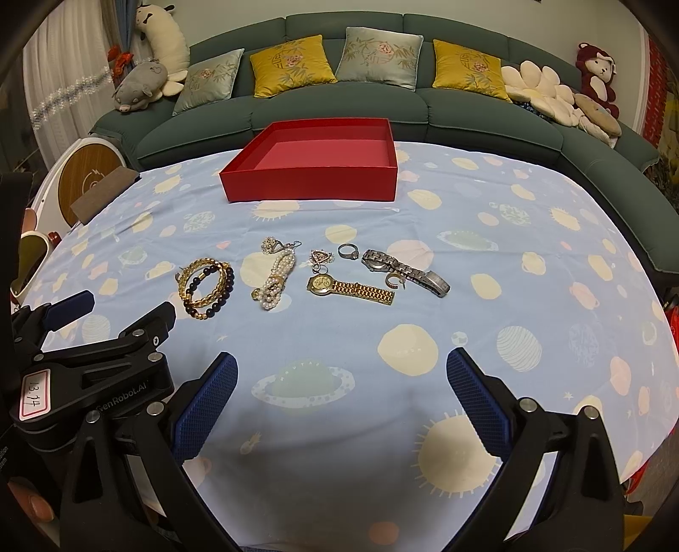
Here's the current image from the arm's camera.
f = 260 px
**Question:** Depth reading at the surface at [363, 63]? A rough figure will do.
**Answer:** The surface at [363, 63] is at a depth of 99 centimetres.

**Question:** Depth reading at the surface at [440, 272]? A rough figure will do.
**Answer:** The surface at [440, 272] is at a depth of 24 centimetres.

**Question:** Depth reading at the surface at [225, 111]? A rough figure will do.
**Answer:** The surface at [225, 111] is at a depth of 92 centimetres.

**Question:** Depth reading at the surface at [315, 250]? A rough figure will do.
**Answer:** The surface at [315, 250] is at a depth of 27 centimetres.

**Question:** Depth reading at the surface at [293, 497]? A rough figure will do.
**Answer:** The surface at [293, 497] is at a depth of 12 centimetres.

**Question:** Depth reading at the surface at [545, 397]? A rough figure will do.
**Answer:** The surface at [545, 397] is at a depth of 15 centimetres.

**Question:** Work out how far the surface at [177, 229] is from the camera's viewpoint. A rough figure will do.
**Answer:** The camera sees the surface at [177, 229] at a depth of 32 centimetres.

